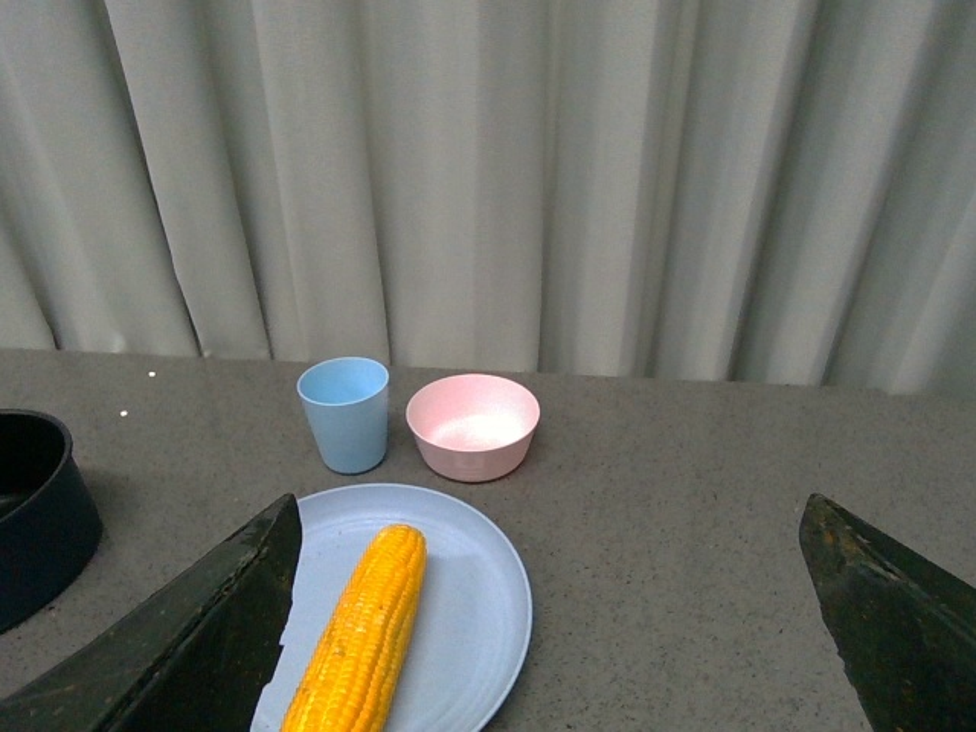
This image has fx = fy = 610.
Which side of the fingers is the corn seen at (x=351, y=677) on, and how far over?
0.081 metres to the left.
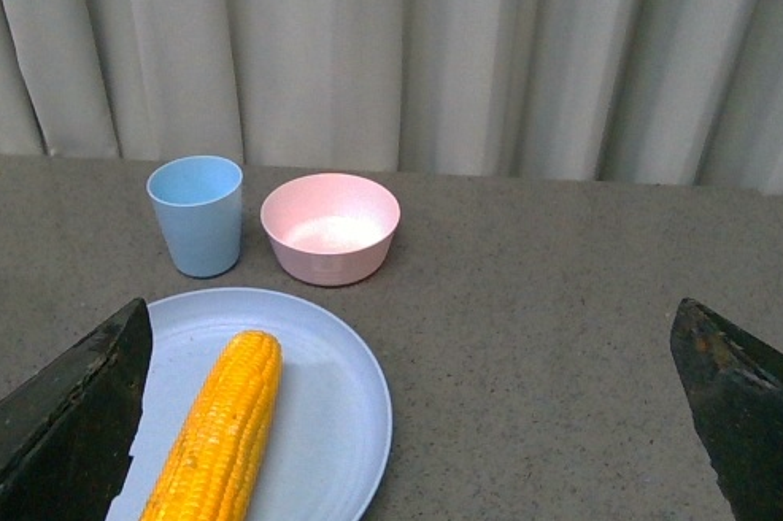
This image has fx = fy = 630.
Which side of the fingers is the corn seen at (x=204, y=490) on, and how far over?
0.081 metres to the left.
